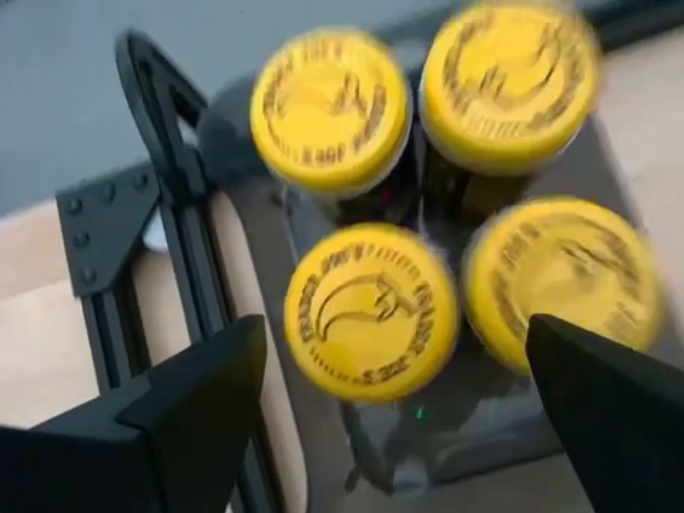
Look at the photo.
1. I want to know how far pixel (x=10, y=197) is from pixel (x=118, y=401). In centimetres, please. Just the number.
145.0
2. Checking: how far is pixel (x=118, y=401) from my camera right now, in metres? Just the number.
0.065
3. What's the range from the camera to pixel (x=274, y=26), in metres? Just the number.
1.155
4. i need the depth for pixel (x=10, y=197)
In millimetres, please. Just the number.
1230
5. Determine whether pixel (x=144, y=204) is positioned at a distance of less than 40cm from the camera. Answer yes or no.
yes
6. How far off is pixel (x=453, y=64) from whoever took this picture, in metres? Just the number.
0.123
